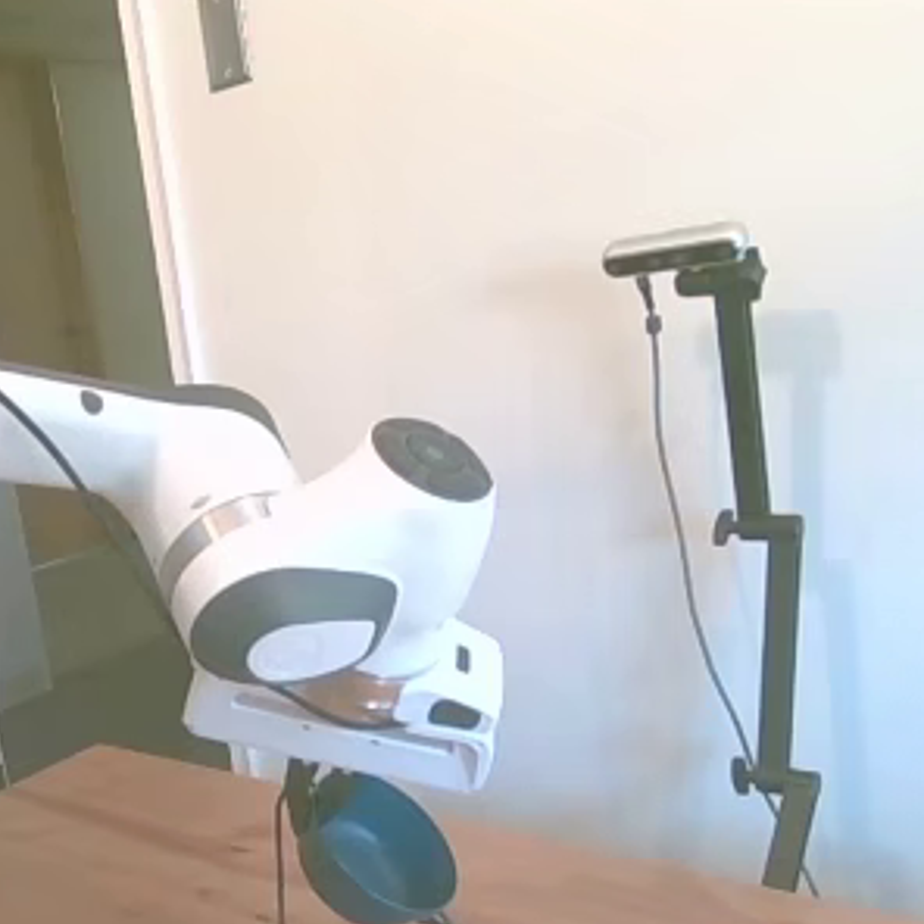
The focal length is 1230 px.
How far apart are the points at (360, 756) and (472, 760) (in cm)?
7.1
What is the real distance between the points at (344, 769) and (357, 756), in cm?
2.6
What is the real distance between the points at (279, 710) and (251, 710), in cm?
1.8
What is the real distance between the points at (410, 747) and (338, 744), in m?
0.045
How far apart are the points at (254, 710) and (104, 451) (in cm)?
20.5
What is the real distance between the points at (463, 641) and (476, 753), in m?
0.071
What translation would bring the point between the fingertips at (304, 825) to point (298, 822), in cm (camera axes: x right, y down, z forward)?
-0.5, -0.6, -2.1
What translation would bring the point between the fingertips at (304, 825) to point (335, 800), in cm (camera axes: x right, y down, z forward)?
2.0, -2.5, -4.5
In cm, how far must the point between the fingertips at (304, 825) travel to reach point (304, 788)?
6.0
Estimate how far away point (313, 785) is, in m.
0.828
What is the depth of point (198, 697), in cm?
77.2
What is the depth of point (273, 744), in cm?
79.3
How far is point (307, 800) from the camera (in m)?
0.841
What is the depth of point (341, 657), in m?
0.642
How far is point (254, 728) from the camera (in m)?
0.785
